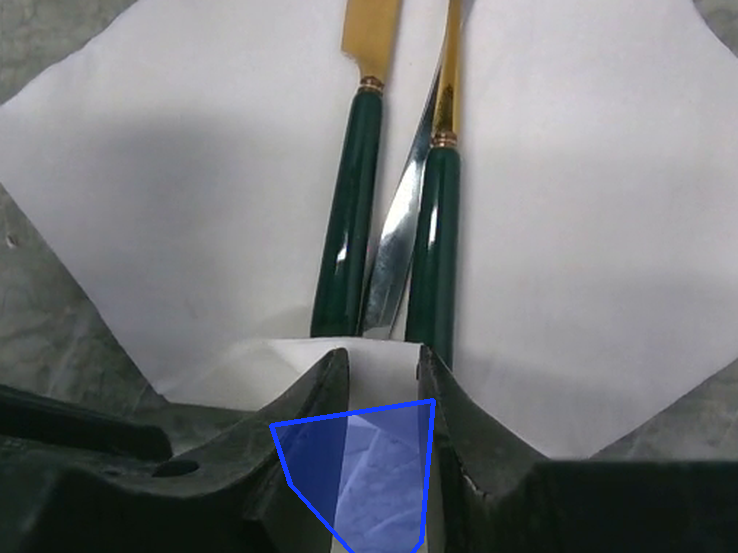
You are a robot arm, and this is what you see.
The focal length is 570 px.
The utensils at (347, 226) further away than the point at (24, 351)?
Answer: no
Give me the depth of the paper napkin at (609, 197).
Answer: 17.2 centimetres
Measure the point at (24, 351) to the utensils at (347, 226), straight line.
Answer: 12.2 centimetres
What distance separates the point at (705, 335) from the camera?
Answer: 16.9 centimetres
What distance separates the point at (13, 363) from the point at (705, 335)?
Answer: 22.8 centimetres
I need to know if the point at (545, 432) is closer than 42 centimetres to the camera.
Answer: yes
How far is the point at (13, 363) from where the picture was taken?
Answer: 20.1 centimetres
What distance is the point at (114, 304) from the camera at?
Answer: 19.5 centimetres
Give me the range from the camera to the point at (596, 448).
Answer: 17.4 centimetres
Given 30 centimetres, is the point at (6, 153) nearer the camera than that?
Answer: yes
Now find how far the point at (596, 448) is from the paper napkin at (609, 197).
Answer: 7.9 centimetres
